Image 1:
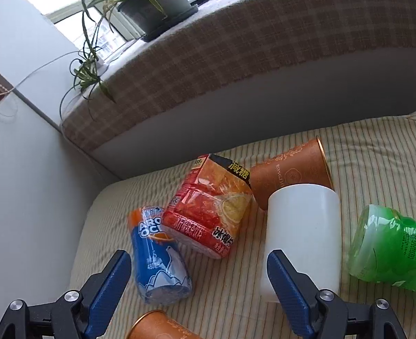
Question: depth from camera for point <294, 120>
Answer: 38.9cm

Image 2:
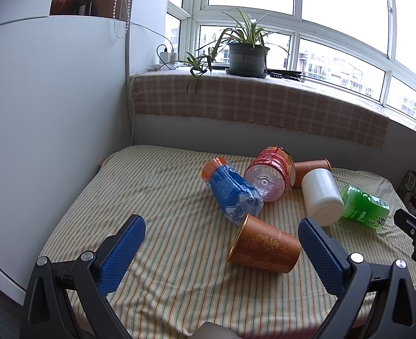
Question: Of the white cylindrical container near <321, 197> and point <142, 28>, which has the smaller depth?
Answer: The white cylindrical container near <321, 197>

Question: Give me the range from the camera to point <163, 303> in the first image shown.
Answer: 20.7cm

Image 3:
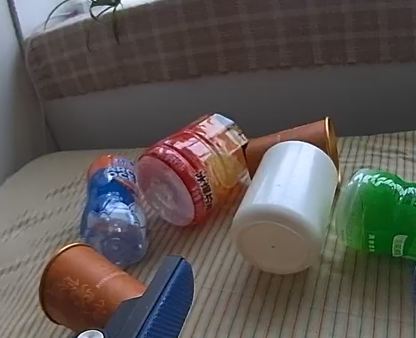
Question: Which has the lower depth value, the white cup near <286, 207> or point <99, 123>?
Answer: The white cup near <286, 207>

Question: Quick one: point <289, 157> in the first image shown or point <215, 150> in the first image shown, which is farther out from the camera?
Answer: Point <215, 150> in the first image shown

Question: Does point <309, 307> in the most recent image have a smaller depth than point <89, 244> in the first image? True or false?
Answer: True

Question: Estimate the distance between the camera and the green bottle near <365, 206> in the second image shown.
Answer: 25.5cm

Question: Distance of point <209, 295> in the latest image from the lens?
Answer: 30.2cm

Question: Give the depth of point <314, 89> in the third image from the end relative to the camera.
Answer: 32.9cm

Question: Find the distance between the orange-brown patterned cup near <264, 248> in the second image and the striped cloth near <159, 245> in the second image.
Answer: 15.3cm

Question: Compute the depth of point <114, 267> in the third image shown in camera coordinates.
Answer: 28.2cm

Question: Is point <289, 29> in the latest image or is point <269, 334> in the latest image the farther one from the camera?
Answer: Point <289, 29> in the latest image

